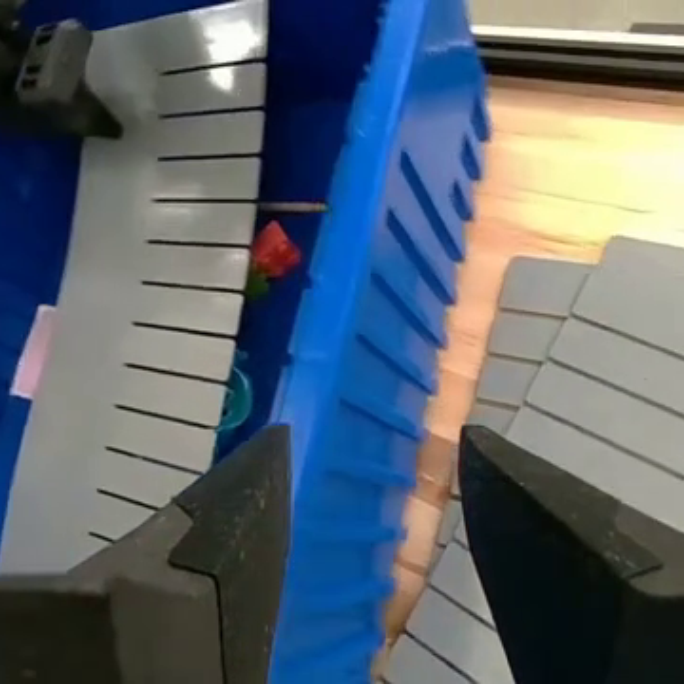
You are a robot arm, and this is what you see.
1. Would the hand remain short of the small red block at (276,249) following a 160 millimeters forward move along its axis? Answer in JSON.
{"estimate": true}
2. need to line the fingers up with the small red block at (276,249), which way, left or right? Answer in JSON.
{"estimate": "left"}
